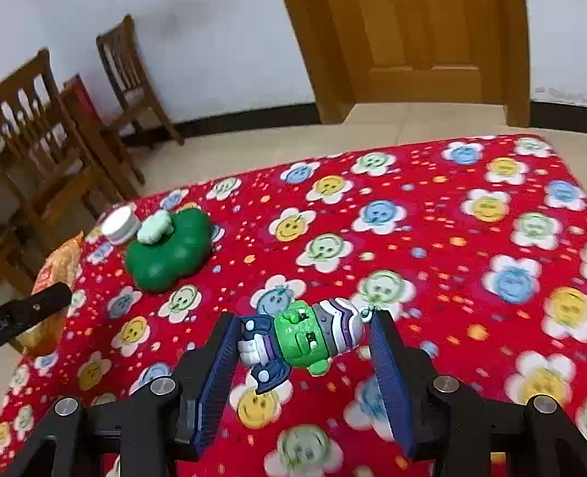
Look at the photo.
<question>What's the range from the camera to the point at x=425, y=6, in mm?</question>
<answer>1141 millimeters.</answer>
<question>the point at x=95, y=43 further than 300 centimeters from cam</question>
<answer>No.</answer>
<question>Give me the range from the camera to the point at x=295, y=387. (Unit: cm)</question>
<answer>18.4 centimeters.</answer>
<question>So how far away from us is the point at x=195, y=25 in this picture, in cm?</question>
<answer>143.0 centimeters.</answer>
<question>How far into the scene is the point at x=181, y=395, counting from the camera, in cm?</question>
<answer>7.0 centimeters.</answer>
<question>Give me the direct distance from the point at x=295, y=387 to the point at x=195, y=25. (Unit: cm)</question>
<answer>177.4 centimeters.</answer>
